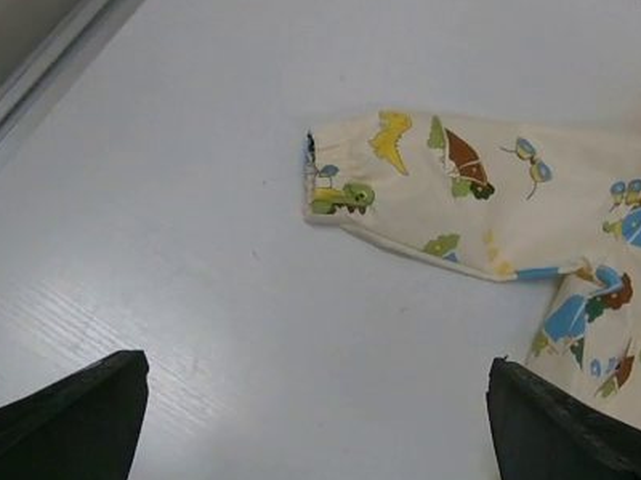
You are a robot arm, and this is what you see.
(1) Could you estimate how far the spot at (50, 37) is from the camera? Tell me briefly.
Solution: The camera is 48.1 cm from the spot at (50, 37).
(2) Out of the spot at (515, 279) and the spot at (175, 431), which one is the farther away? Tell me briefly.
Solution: My answer is the spot at (515, 279).
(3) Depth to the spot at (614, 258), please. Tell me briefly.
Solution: Its depth is about 51.6 cm.
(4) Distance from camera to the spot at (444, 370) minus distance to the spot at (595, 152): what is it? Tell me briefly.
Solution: -8.2 cm, approximately.
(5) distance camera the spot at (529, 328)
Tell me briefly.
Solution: Around 50.0 cm.
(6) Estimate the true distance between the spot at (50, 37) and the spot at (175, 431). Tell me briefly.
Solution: Close to 30.2 cm.
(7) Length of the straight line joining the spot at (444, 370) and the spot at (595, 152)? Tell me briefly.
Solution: Best guess: 24.3 cm.
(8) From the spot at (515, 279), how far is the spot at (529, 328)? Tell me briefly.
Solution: Close to 4.2 cm.
